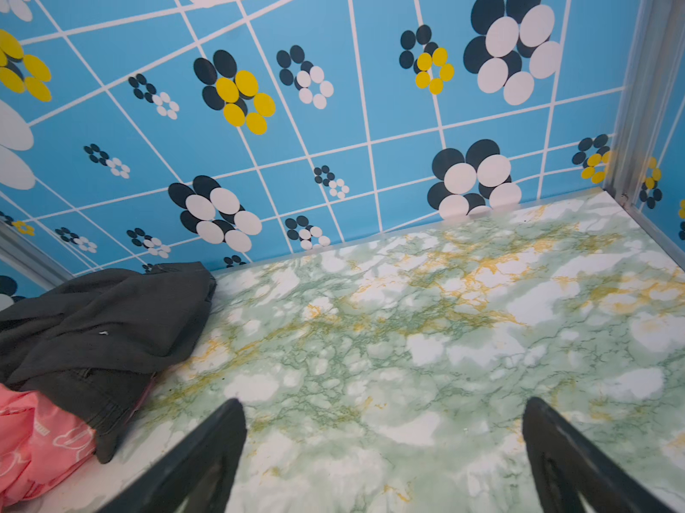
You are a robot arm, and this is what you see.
The z-distance from the camera to point (441, 285) is 403 millimetres.
Point (616, 416) appears at a camera distance of 229 millimetres.
From the lens, point (576, 373) is about 263 millimetres away.
The range from the camera to point (210, 302) is 574 millimetres.
